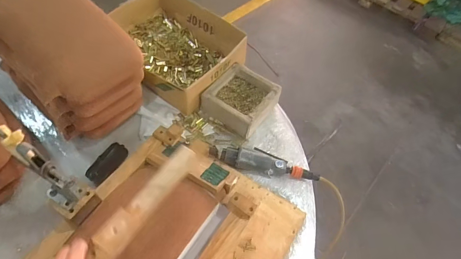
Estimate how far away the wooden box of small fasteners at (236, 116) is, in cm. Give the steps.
Opposite edges: (213, 82), (268, 115)
Physical size parallel to the image plane ~ 17.8 cm
Size in the image = sqrt((268 - 213)**2 + (115 - 82)**2) = 64 px
Focal length ~ 310 px
Distance = focal length * physical size / size in the image = 310 * 17.8 / 64 = 86.2 cm
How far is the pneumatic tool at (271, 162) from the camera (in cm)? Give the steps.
Opposite edges: (209, 150), (319, 175)
Physical size parallel to the image plane ~ 28.7 cm
Size in the image = sqrt((319 - 209)**2 + (175 - 150)**2) = 113 px
Distance = focal length * physical size / size in the image = 310 * 28.7 / 113 = 78.7 cm
